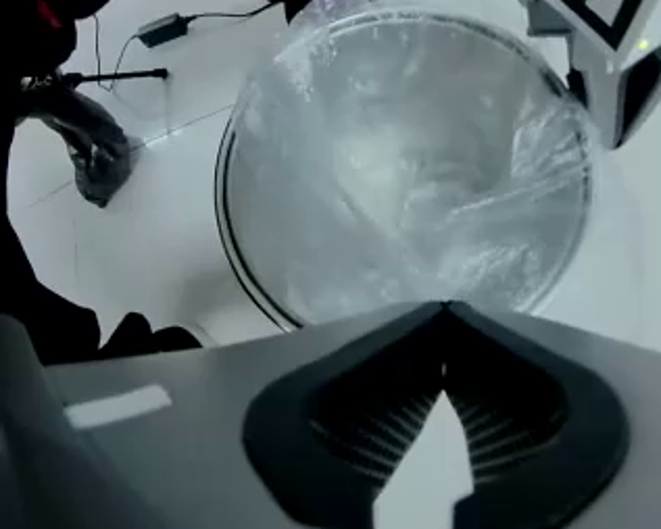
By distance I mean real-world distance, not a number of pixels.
[INFO] the point at 593,119–the point at 201,44 distance: 78.4 centimeters
[INFO] the point at 518,61 depth estimate: 16.2 centimeters
[INFO] est. distance the point at 591,86 to the point at 249,113: 22.6 centimeters
[INFO] farther from camera (the point at 593,119 vs the point at 249,113): the point at 249,113
[INFO] camera-to-point at 201,44 distance: 61.8 centimeters
[INFO] depth of the point at 591,86: 11.8 centimeters
